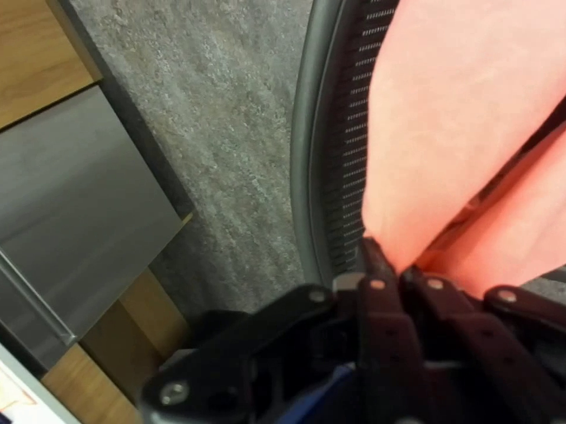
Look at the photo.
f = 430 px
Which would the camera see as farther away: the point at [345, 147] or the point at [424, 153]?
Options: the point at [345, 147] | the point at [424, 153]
the point at [345, 147]
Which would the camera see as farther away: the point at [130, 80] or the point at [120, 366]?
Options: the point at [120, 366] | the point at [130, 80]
the point at [120, 366]
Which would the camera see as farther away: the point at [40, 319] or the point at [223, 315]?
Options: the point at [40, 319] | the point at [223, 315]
the point at [223, 315]
